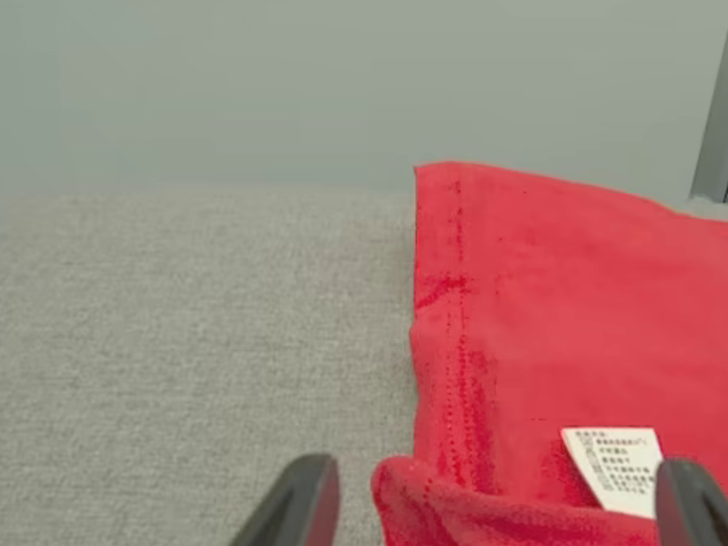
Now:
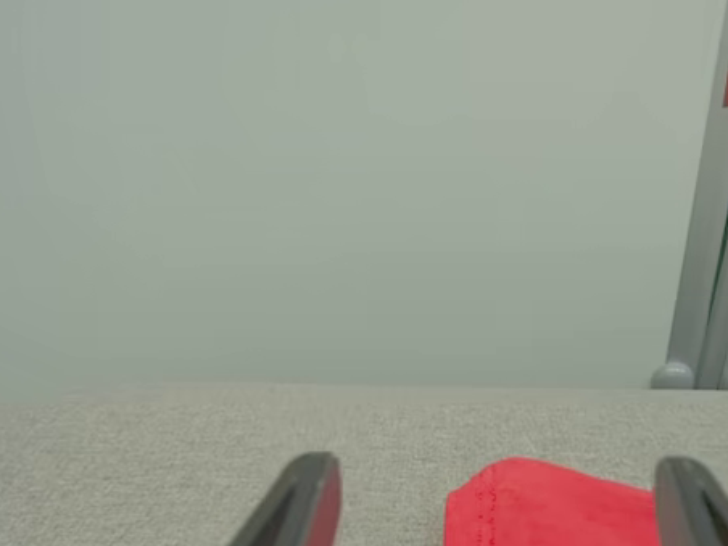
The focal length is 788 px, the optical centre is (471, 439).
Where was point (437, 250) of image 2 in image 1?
[444, 56]
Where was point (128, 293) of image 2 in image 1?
[99, 102]
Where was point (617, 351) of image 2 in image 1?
[638, 183]
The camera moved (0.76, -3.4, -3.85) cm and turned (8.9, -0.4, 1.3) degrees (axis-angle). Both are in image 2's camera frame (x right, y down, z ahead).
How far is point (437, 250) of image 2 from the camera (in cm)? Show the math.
Same point in image 1: (444, 56)
Lens distortion: small
With the camera's turn undone = (444, 56) rotated by (-8.9, 0.4, -1.3) degrees = (444, 198)
Parallax in y = 198 - 250 = -52 px
Pixels from centre = 198 - 439 = -241 px
Depth = (focal length * move down - pixels from centre * move ahead) / parallax = (788 * (-3.4) - (-241) * (-3.85)) / (-52) = (-2679.2 - 927.85) / (-52) = -3607.05 / (-52) = 69.4 cm
